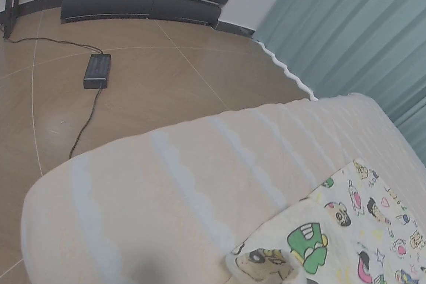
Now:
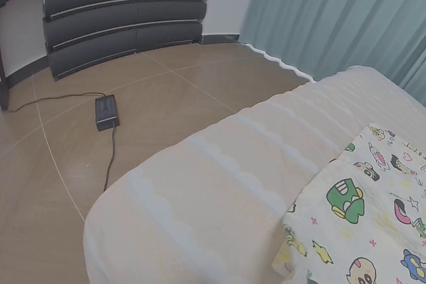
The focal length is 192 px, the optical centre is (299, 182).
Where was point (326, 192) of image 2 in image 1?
[288, 234]
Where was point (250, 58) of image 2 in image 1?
[258, 57]
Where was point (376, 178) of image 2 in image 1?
[347, 223]
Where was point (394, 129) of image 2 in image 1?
[379, 169]
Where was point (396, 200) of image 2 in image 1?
[362, 253]
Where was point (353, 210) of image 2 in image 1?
[314, 259]
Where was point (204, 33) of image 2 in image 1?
[221, 19]
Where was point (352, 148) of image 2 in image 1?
[330, 184]
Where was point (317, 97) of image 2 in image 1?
[308, 118]
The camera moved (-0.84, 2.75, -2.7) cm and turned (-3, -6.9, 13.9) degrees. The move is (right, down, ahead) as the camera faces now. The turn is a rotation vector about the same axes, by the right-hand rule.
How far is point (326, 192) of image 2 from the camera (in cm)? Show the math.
Same point in image 1: (288, 234)
Lens distortion: small
With the camera's turn undone = (288, 234) rotated by (3, 6.9, -13.9) degrees = (322, 222)
Parallax in y = 222 - 192 = 30 px
Pixels from centre = 222 - 182 = 40 px
Depth = (focal length * move down - pixels from centre * move ahead) / parallax = (192 * 2.75 - 40 * (-2.7)) / 30 = (528 - (-108)) / 30 = 636 / 30 = 21.2 cm
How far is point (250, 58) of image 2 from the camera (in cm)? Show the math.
Same point in image 1: (258, 57)
Lens distortion: too large to triangulate
Depth ~ 154.3 cm
